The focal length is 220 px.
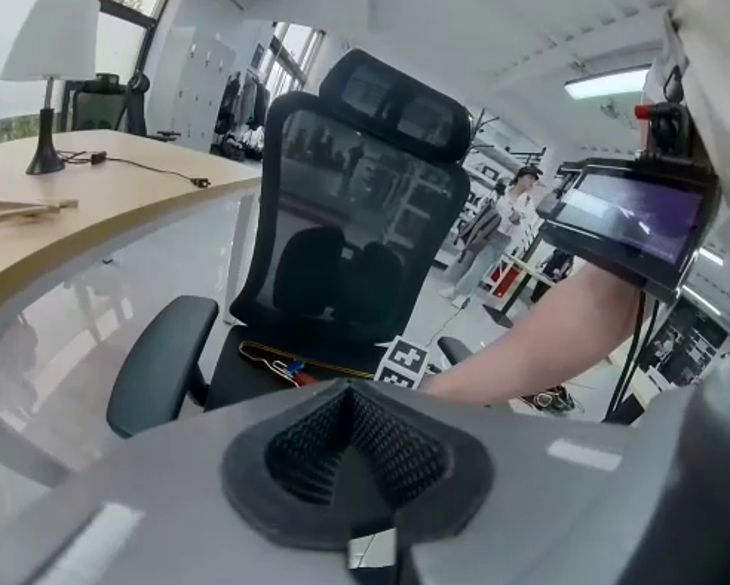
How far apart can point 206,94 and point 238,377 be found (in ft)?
11.150

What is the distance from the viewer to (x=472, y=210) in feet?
9.201

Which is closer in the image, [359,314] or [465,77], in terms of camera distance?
[359,314]

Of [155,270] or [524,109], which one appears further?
[524,109]

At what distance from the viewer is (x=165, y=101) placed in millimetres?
1350

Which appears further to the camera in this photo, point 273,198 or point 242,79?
point 242,79

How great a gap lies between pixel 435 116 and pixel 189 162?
688mm

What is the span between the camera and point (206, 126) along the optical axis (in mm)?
2108

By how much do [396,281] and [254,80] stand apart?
4.297 m

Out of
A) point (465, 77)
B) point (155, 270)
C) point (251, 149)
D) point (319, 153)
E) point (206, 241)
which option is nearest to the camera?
point (319, 153)

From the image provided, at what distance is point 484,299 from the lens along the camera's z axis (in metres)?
2.853

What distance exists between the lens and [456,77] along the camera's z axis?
2.389m

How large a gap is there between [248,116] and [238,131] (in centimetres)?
37.8

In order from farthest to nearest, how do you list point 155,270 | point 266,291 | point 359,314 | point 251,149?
1. point 251,149
2. point 155,270
3. point 359,314
4. point 266,291

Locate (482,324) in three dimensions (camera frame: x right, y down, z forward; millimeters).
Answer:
(1202, 339, 2177)

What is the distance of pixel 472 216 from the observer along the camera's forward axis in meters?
2.846

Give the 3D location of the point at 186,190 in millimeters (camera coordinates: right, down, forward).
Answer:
(-345, -192, 330)

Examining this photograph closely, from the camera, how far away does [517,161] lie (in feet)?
7.852

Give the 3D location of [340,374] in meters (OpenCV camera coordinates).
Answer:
(-0.060, 0.211, 0.557)

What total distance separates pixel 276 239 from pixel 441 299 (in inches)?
83.68

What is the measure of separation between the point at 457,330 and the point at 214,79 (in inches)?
157.79

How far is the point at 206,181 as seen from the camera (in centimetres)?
37.9

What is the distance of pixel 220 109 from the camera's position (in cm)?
239.2
